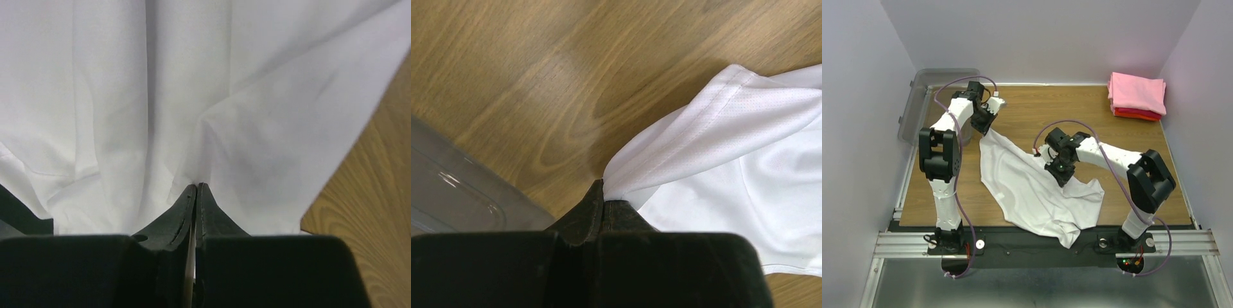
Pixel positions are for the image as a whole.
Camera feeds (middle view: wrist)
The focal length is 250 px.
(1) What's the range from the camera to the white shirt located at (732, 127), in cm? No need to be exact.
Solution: 15
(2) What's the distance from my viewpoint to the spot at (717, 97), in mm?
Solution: 156
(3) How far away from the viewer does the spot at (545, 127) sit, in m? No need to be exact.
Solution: 0.18
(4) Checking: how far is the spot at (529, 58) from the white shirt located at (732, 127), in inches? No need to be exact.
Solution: 5
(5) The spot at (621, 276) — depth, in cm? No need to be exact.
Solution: 3
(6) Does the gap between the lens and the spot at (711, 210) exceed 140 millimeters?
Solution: Yes
